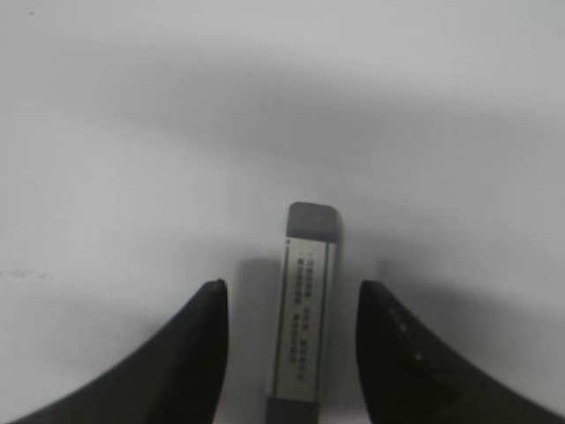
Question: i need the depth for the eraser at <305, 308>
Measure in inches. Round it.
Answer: Approx. 5 inches

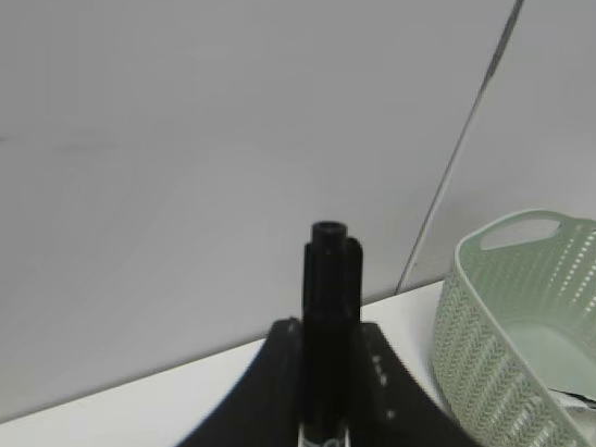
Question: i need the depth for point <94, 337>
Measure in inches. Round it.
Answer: Approx. 11 inches

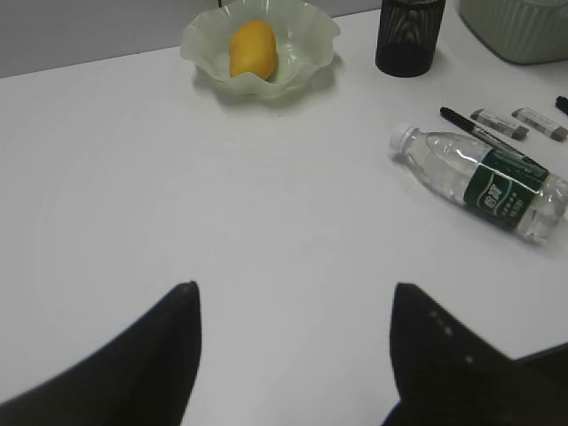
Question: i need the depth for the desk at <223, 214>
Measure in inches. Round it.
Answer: Approx. 18 inches

